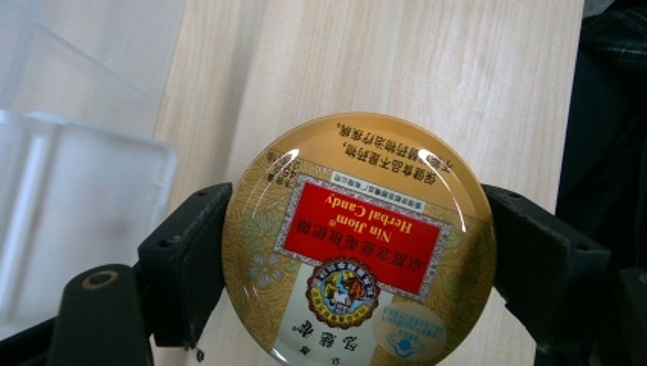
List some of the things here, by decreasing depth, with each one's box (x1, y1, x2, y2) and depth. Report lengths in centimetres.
1. clear plastic container: [0, 0, 185, 136]; 18.8 cm
2. clear plastic container: [0, 111, 175, 339]; 11.0 cm

